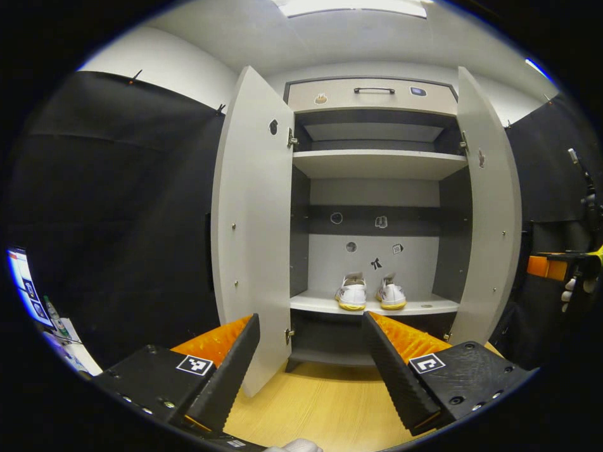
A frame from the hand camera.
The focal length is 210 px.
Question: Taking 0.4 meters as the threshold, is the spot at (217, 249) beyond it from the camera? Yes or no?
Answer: No

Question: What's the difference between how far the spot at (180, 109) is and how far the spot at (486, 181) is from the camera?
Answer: 0.422 meters

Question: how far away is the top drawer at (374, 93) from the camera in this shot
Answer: 0.422 meters

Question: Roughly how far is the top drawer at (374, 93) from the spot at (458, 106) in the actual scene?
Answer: 0.253 meters

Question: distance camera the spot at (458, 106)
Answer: 0.334 meters

